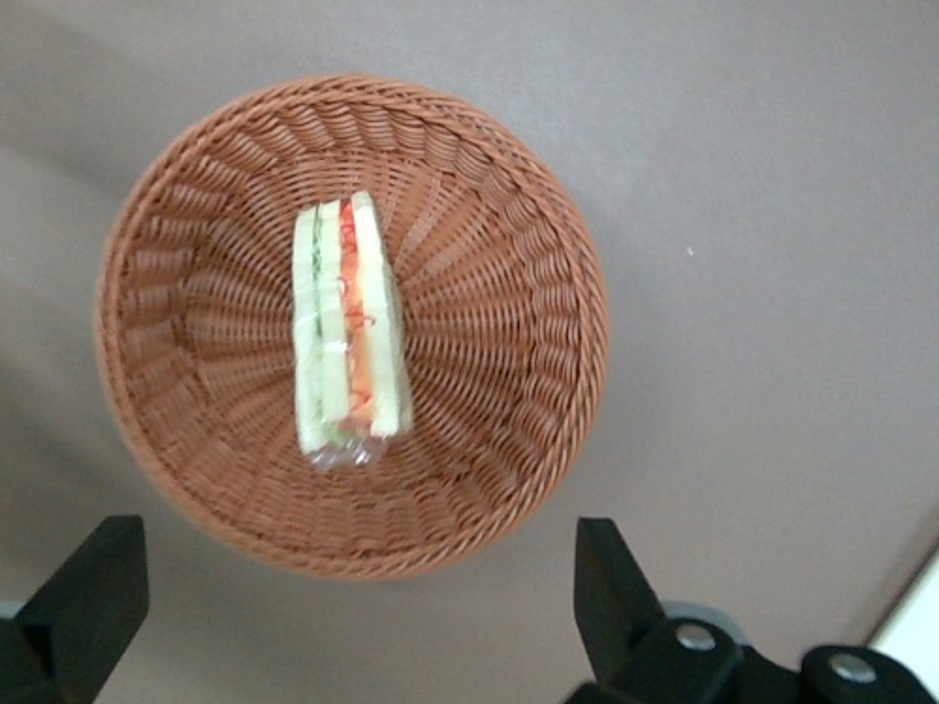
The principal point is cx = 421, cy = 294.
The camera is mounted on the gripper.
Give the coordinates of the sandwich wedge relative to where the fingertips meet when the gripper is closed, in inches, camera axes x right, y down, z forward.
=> (-1.0, -1.3, 8.2)
